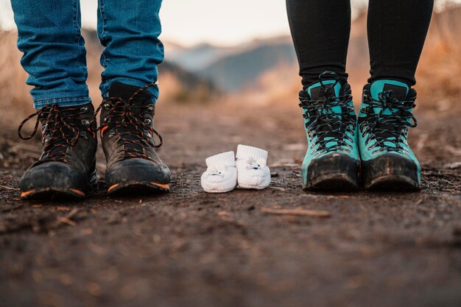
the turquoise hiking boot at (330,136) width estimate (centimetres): 8.5
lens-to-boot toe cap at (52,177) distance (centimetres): 106.0
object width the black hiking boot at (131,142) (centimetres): 10.7
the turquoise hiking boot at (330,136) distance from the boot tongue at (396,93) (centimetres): 14.1
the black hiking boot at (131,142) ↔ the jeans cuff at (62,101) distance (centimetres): 14.7
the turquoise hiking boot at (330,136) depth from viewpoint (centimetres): 112.6
